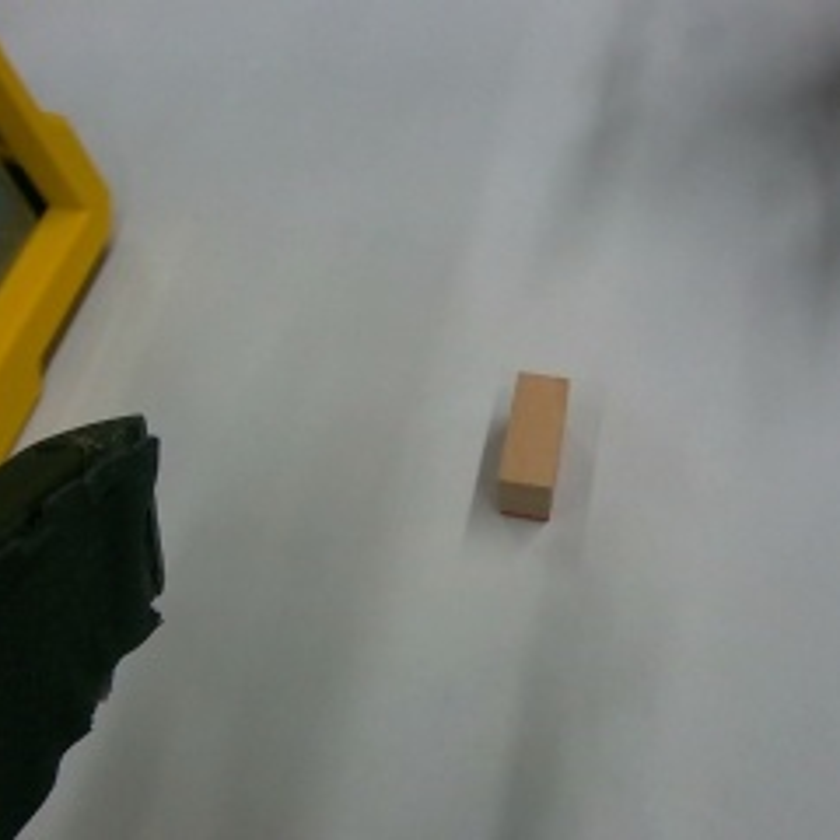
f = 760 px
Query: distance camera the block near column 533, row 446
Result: 8.1 in.
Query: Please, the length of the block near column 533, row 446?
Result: 1.6 in.
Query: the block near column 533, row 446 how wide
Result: 0.7 in.
